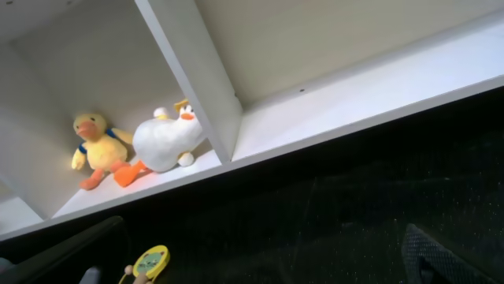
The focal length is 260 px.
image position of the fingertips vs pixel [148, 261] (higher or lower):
higher
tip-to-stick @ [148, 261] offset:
left 6 in; down 9 in; forward 6 in
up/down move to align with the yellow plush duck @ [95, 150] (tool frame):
down 6 in
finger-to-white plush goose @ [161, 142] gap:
11 in
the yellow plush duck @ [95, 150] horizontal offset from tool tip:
left 11 in
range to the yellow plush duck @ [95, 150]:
17 in
